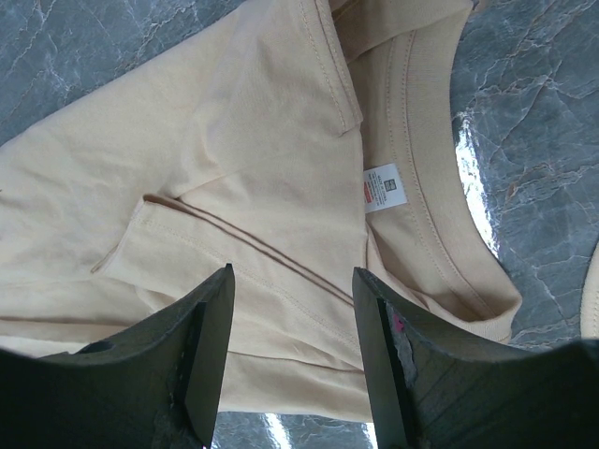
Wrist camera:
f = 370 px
What's the camera depth reading for the spot at (420, 108)?
[A] 12 cm
[B] 19 cm
[C] 8 cm
B
how far apart the spot at (241, 249) and the spot at (41, 249)
[A] 9 cm
[B] 19 cm
[C] 13 cm
B
Which one is closer to the lens, the spot at (241, 249) or the spot at (418, 91), in this image?
[A] the spot at (241, 249)
[B] the spot at (418, 91)
B
Along the viewing direction, how far away is the spot at (445, 142)?
[A] 19 cm
[B] 10 cm
[C] 36 cm
A
ok so the spot at (41, 249) and the spot at (239, 317), which one is further away from the camera in this shot
[A] the spot at (239, 317)
[B] the spot at (41, 249)
B
Report the depth value at the spot at (475, 114).
[A] 10 cm
[B] 18 cm
B
How far does the spot at (445, 142) sit from the spot at (239, 317)?
[A] 27 cm
[B] 17 cm
[C] 42 cm
B
Give an estimate of the distance between the spot at (418, 91) and the spot at (475, 114). Use centimeters. A rough figure will do.
3 cm
